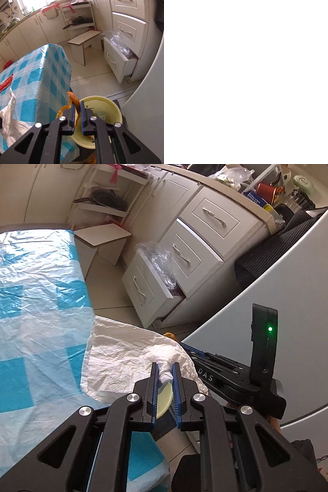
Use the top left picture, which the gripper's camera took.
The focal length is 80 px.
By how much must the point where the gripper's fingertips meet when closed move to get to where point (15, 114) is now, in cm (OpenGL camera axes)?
(-17.6, -4.8, -1.1)

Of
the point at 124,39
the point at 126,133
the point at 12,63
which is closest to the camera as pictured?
the point at 126,133

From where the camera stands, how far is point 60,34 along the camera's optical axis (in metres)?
1.038

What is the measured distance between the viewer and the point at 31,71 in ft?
0.753

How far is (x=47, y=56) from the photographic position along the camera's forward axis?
280 mm

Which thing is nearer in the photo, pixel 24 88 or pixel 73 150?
pixel 24 88

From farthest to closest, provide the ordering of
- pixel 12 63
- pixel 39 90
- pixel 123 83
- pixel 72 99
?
pixel 12 63 → pixel 123 83 → pixel 39 90 → pixel 72 99

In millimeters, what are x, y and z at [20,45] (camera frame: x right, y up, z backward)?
(-1092, 673, -949)

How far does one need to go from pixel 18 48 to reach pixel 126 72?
1.653 m

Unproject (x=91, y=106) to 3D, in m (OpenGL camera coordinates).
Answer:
(0.050, -0.132, -0.399)

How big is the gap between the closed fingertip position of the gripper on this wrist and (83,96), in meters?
0.495

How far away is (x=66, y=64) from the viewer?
0.545m

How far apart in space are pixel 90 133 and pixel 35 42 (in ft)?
4.746

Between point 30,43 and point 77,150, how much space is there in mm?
1524

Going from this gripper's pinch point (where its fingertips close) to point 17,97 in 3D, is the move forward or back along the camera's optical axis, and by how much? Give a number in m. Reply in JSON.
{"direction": "forward", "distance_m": 0.046}

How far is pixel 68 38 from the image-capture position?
1.122 m

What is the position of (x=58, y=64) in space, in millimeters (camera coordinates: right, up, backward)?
(-129, 99, -408)

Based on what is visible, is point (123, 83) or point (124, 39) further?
point (123, 83)

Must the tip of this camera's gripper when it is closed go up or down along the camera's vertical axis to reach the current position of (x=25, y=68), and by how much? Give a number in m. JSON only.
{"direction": "up", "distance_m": 0.102}

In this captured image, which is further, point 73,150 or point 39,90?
point 73,150

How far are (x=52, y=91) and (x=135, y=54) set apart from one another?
49.8cm

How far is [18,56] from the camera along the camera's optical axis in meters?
1.099

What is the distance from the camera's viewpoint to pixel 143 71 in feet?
1.434

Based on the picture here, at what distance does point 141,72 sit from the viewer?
449 millimetres

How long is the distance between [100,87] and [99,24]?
70.1cm

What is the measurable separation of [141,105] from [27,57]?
0.565 meters

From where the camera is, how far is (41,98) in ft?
0.561
